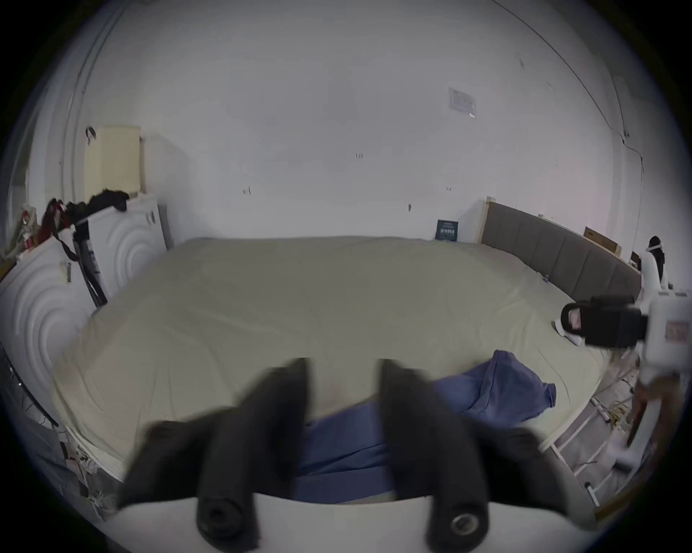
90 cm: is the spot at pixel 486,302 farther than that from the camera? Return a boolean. False
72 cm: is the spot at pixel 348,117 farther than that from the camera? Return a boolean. True
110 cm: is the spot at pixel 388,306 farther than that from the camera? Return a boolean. False
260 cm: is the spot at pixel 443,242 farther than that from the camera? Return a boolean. False
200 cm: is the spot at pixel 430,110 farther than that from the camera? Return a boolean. False
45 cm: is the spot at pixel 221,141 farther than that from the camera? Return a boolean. True
